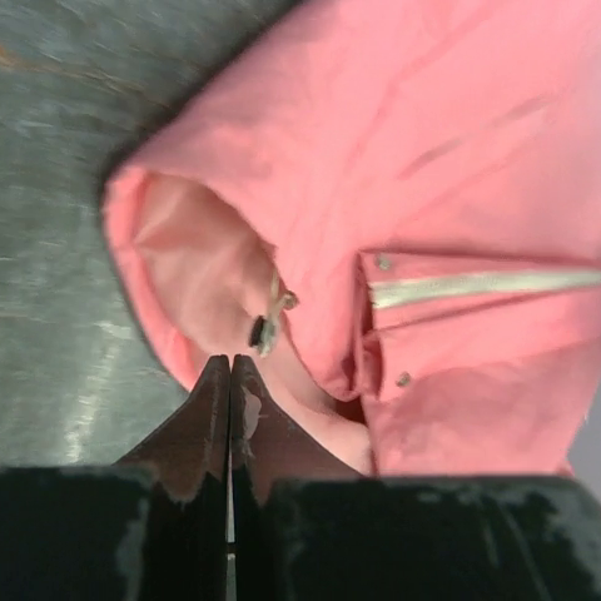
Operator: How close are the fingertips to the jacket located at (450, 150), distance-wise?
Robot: 23.4 centimetres.
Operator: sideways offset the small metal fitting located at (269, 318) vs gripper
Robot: Right by 1.7 centimetres.
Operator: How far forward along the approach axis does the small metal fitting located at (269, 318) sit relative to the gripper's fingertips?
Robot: 7.0 centimetres.
